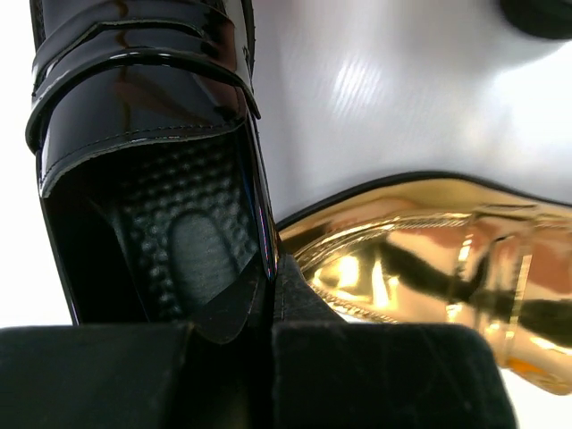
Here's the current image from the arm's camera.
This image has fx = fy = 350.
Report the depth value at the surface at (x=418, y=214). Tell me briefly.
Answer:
Looking through the camera, the surface at (x=418, y=214) is about 0.197 m away.
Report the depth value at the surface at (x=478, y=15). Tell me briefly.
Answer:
Looking through the camera, the surface at (x=478, y=15) is about 0.207 m away.
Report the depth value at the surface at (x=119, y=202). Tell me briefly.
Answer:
Looking through the camera, the surface at (x=119, y=202) is about 0.159 m away.
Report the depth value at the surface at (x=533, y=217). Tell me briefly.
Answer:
Looking through the camera, the surface at (x=533, y=217) is about 0.171 m away.
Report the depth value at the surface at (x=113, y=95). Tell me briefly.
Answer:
Looking through the camera, the surface at (x=113, y=95) is about 0.098 m away.
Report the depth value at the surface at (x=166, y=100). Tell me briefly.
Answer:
Looking through the camera, the surface at (x=166, y=100) is about 0.098 m away.
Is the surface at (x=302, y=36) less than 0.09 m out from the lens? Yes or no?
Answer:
No.
